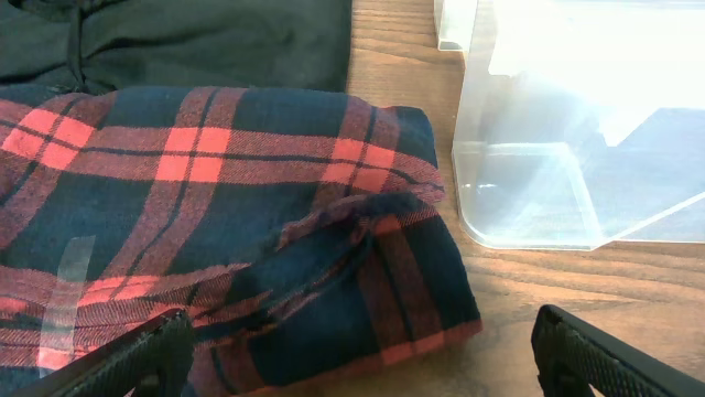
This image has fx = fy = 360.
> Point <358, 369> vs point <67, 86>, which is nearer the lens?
point <358, 369>
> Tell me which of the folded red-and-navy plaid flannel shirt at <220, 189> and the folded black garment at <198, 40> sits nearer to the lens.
folded red-and-navy plaid flannel shirt
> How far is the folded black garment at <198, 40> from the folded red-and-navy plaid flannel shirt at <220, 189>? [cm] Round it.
13
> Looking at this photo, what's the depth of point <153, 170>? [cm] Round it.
17
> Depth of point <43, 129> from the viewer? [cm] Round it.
18
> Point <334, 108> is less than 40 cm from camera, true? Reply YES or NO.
YES
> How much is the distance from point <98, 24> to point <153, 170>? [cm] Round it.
13
